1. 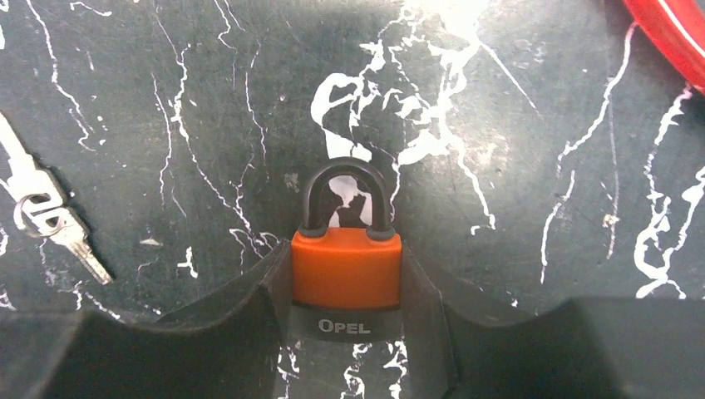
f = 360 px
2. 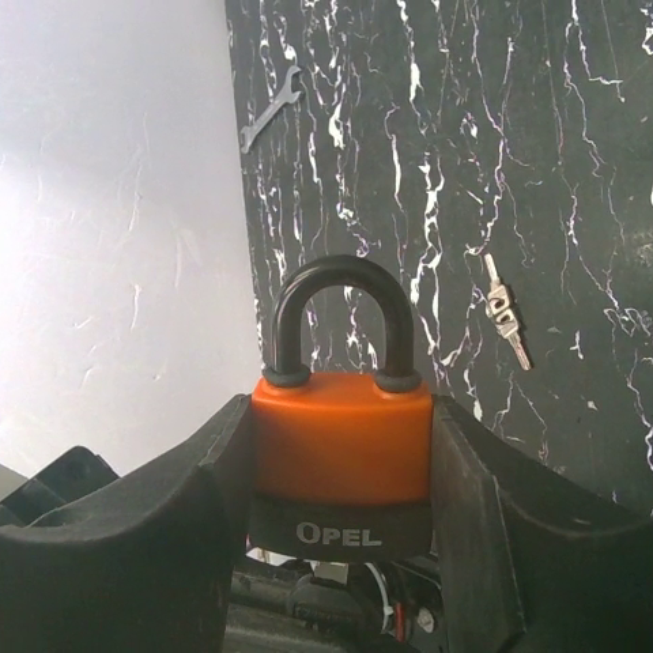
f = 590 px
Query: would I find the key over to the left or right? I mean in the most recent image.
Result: right
